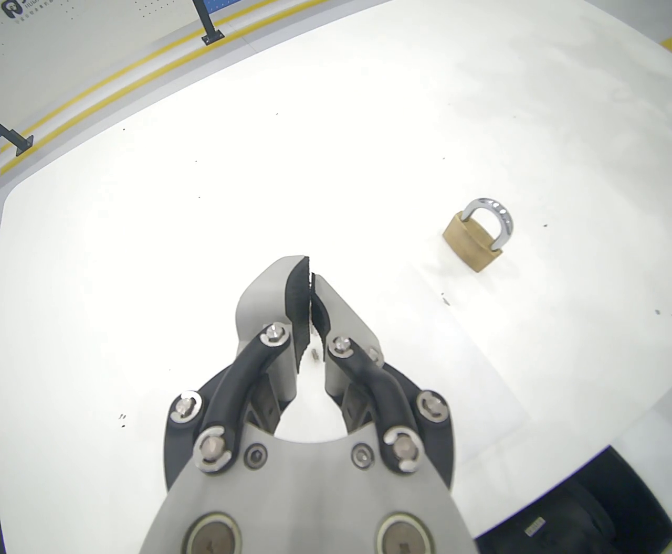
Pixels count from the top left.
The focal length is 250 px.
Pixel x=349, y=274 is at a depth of 9 inches.
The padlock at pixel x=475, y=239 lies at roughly 7 inches from the camera.
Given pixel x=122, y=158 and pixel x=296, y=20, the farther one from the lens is pixel x=296, y=20.
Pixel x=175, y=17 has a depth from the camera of 55 inches.
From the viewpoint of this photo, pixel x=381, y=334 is 8 inches away.
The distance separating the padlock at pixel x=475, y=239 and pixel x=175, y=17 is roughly 89 inches.
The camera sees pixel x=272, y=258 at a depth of 9 inches.
